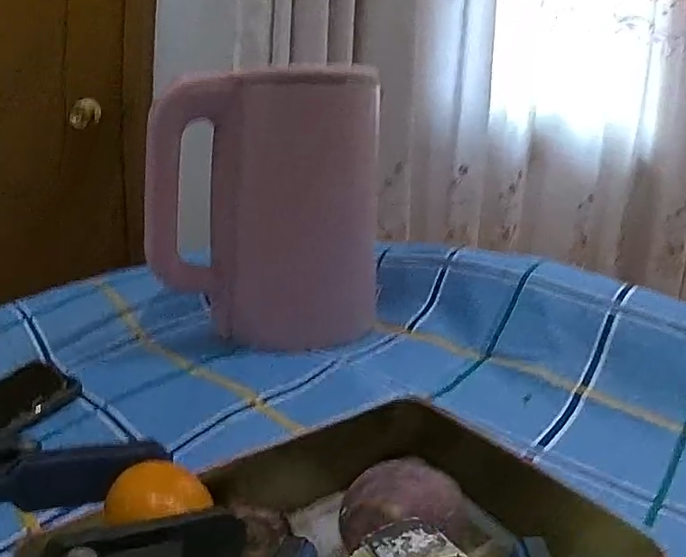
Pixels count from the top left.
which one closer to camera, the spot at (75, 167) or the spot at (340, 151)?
the spot at (340, 151)
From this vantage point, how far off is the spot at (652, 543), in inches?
about 6.2 in
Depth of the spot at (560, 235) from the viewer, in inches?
about 48.1 in
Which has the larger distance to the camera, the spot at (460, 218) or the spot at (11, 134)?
the spot at (460, 218)
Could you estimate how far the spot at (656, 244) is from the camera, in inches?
about 49.1 in
